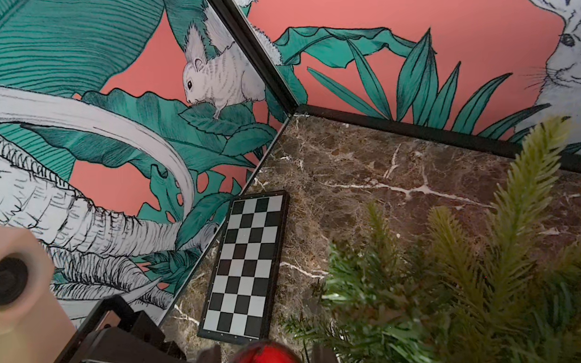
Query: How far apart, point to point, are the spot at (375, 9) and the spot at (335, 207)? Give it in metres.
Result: 0.308 m
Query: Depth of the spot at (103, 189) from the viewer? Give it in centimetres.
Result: 54.9 cm
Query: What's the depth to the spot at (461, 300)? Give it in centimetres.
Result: 19.6 cm
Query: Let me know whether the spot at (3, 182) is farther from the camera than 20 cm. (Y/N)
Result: Y
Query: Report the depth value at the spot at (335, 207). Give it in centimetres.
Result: 59.9 cm
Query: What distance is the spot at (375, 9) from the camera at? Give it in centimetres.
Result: 46.8 cm
